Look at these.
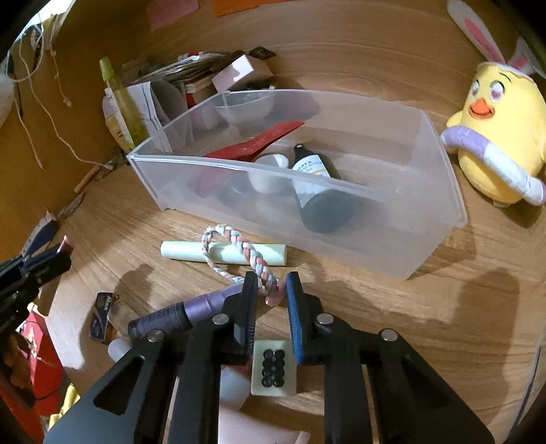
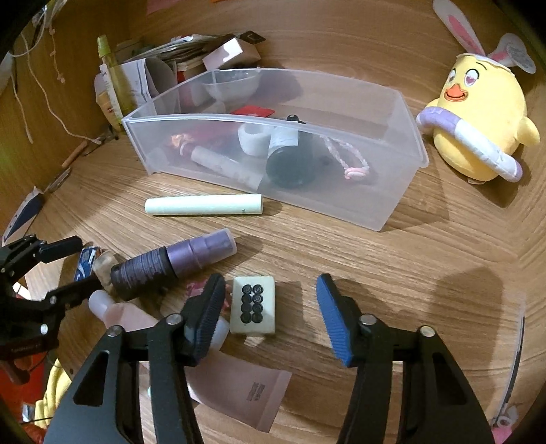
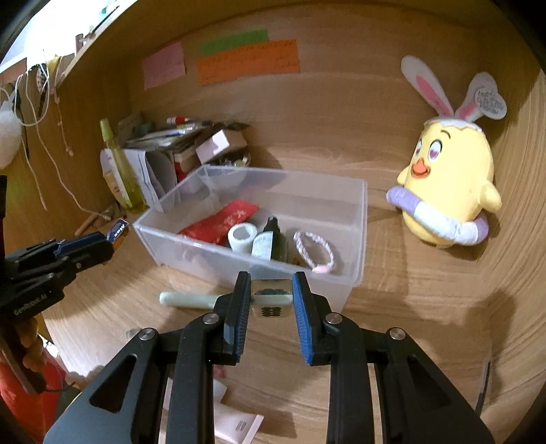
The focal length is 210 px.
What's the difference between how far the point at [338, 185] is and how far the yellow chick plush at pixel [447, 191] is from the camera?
The point at [338, 185] sits 95mm further back.
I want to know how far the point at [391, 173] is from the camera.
The camera is 331mm from the point at [391, 173].
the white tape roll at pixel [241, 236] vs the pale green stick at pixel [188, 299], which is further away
Looks like the white tape roll.
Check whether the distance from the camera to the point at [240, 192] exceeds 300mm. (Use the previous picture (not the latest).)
No
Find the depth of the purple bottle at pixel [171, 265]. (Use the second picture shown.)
It's roughly 124mm from the lens.
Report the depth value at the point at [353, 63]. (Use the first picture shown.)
The point at [353, 63] sits about 226mm away.
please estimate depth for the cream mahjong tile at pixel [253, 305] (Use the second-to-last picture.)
108mm or so.
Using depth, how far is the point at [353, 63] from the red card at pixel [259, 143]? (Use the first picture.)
Around 211mm.
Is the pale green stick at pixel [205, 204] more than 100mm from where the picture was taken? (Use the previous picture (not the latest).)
Yes
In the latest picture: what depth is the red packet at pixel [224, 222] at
It's roughly 305mm from the lens.
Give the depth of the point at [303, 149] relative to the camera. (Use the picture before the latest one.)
The point at [303, 149] sits about 120mm away.
